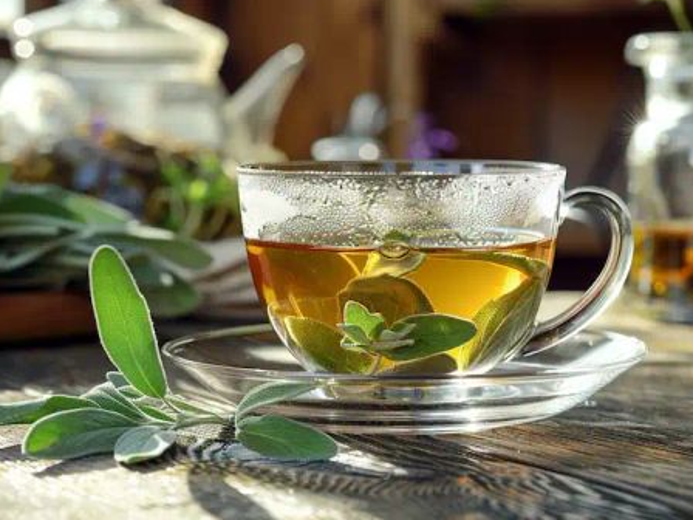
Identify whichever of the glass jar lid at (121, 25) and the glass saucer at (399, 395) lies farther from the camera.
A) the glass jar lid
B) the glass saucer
A) the glass jar lid
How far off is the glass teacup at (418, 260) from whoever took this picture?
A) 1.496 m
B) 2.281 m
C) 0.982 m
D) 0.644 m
D) 0.644 m
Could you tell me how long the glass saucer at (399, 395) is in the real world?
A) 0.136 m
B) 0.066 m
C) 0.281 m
A) 0.136 m
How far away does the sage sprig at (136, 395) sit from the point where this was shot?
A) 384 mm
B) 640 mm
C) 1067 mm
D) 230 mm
B) 640 mm
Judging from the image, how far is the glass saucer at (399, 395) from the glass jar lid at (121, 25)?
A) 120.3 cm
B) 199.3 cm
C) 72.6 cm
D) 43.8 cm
C) 72.6 cm
